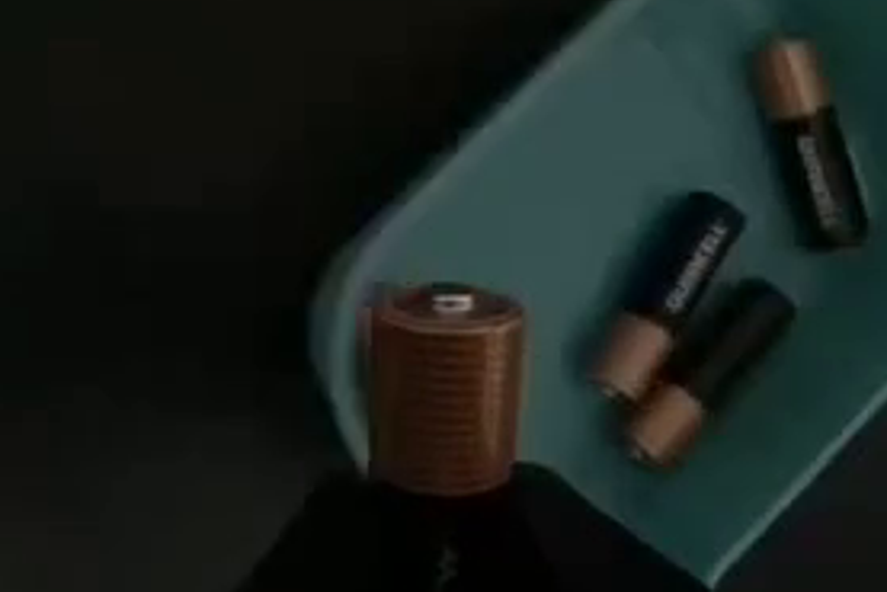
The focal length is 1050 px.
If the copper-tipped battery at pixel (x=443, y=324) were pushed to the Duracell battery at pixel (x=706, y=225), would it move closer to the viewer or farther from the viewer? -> farther
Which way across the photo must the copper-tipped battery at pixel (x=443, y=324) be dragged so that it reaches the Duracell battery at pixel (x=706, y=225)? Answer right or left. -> right
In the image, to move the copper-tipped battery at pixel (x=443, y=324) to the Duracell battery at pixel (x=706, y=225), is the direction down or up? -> up
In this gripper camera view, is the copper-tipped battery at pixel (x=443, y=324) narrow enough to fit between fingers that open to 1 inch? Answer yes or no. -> Yes
